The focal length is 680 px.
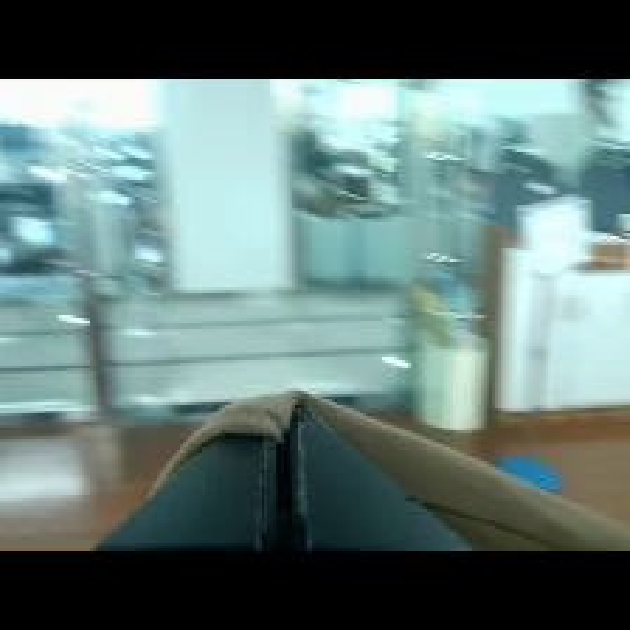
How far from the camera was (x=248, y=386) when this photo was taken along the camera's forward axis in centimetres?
258.3

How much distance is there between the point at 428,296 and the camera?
2539 millimetres

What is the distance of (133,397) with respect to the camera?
8.335 ft

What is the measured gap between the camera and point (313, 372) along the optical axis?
2597 mm
